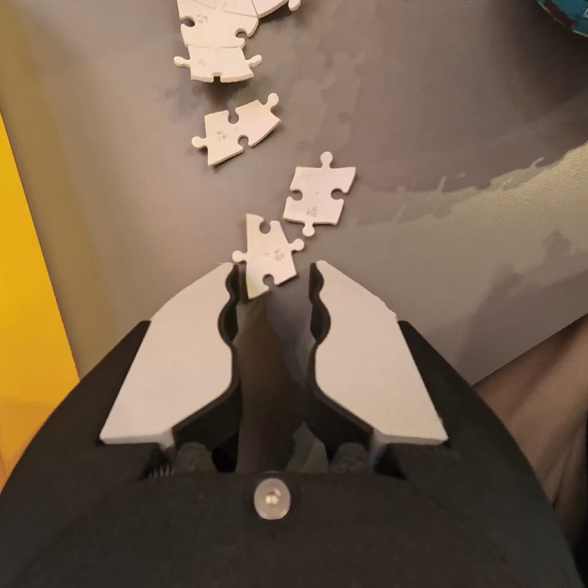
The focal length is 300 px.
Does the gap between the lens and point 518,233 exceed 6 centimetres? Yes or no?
yes
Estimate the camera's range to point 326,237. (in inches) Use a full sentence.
The distance from the camera to point 326,237 is 5.8 inches.
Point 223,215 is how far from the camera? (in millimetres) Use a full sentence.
The camera sees point 223,215 at a depth of 147 millimetres.
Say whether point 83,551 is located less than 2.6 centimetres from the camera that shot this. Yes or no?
no
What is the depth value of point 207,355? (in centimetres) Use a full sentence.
Point 207,355 has a depth from the camera of 7.9 centimetres.
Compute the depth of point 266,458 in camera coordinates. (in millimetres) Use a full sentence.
Looking through the camera, point 266,458 is about 147 millimetres away.
